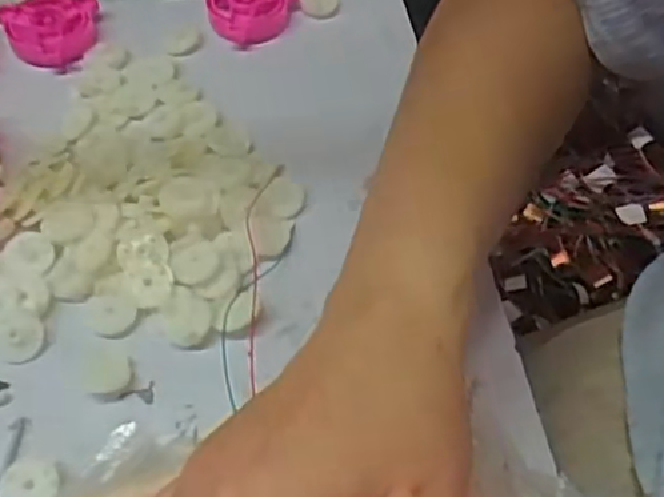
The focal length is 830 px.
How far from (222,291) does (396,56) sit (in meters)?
0.196

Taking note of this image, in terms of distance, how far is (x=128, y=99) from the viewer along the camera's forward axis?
0.456m

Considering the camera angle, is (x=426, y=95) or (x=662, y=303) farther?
(x=662, y=303)

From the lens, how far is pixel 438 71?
0.336 m

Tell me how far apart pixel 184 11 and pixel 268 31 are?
0.183 feet

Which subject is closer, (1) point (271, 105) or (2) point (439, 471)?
(2) point (439, 471)

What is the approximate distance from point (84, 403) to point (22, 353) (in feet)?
0.126

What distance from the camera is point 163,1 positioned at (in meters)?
0.517

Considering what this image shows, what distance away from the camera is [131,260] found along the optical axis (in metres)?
0.385

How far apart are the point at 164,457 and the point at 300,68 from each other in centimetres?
24.4

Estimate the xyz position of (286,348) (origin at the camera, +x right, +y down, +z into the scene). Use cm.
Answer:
(-2.1, 4.6, 37.9)

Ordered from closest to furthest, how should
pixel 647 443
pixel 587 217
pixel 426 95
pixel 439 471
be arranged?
pixel 439 471, pixel 426 95, pixel 647 443, pixel 587 217

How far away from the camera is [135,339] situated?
0.375 meters

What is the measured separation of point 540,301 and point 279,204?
44.4 centimetres

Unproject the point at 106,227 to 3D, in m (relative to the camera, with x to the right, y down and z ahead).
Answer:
(-0.107, -0.010, 0.397)

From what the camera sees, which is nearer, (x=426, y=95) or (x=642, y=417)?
(x=426, y=95)

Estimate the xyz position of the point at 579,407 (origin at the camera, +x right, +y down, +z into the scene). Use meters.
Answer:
(0.130, 0.083, 0.430)

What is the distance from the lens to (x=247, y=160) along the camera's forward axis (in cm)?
42.8

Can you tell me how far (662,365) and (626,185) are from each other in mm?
471

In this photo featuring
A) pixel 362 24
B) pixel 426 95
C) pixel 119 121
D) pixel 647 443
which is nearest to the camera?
pixel 426 95

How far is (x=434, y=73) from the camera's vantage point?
0.336 meters

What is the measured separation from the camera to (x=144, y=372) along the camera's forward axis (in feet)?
1.208

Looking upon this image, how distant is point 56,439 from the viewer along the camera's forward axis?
0.354m
